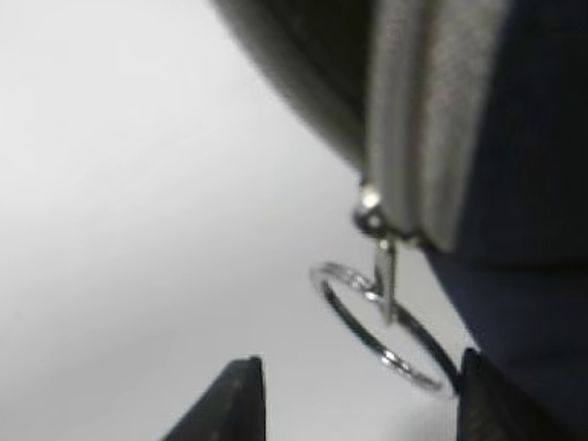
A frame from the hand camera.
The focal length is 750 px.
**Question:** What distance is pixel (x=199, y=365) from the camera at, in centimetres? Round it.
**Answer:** 20 cm.

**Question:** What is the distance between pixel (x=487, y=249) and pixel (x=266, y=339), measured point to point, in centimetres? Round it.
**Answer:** 13 cm or so.

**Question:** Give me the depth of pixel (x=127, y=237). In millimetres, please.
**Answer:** Close to 234 mm.

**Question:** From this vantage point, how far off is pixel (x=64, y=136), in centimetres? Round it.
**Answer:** About 26 cm from the camera.

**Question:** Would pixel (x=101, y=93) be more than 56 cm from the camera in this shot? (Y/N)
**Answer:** N

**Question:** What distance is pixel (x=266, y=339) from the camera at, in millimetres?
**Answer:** Its depth is about 202 mm.

